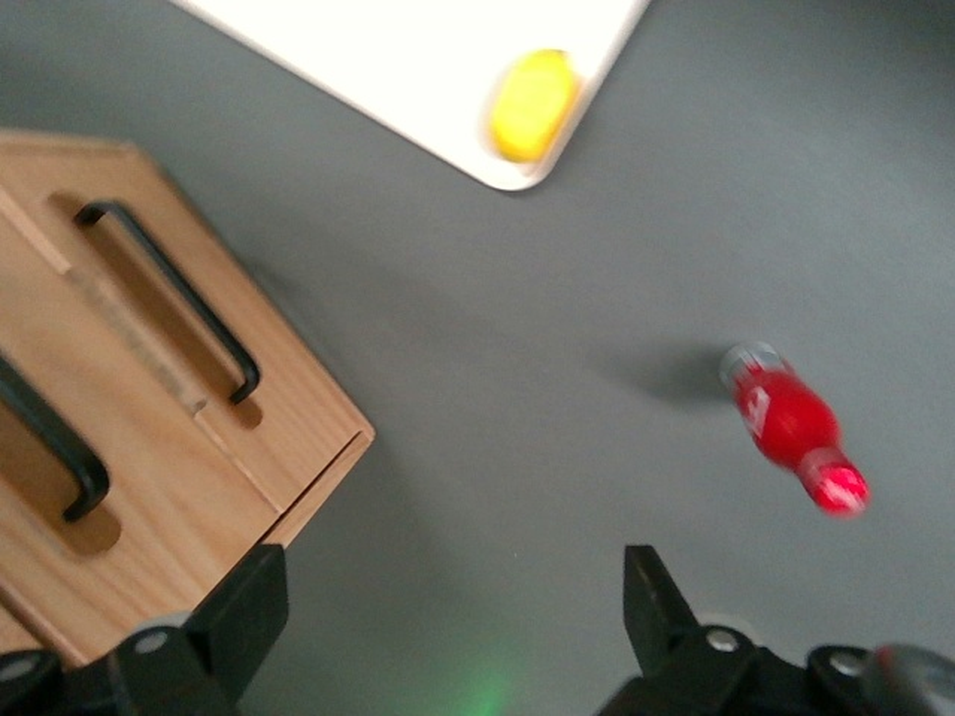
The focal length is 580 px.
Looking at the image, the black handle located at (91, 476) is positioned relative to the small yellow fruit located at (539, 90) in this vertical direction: down.
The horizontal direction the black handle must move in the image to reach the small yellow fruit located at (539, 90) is right.
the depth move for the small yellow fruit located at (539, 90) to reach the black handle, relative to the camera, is closer
